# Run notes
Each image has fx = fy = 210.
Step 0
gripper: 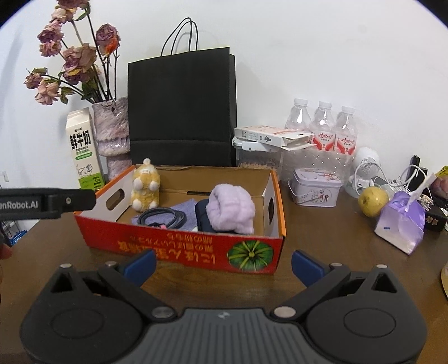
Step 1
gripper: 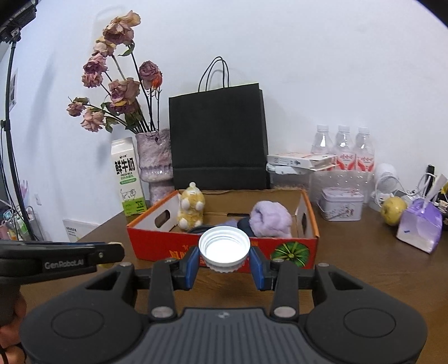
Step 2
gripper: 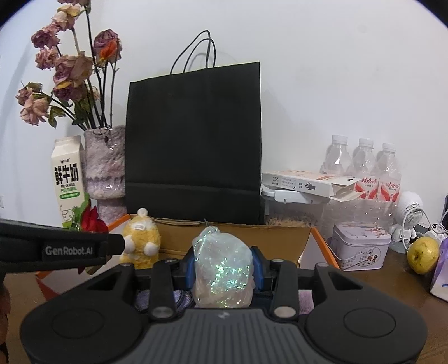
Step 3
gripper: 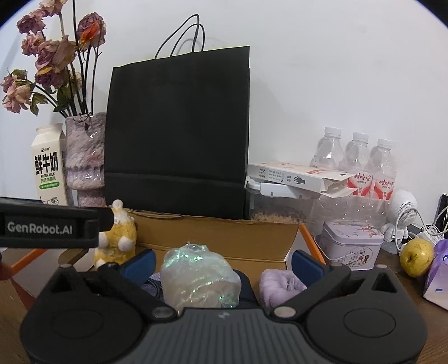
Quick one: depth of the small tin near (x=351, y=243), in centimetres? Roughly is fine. 27 centimeters
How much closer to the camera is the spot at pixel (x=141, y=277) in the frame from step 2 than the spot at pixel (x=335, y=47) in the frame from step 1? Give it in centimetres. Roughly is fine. 32 centimeters
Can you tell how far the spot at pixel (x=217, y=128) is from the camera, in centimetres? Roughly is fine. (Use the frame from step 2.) 30 centimeters
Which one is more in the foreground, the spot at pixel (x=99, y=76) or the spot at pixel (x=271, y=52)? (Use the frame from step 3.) the spot at pixel (x=271, y=52)
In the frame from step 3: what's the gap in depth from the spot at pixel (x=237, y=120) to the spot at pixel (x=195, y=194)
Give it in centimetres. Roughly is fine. 5 centimeters
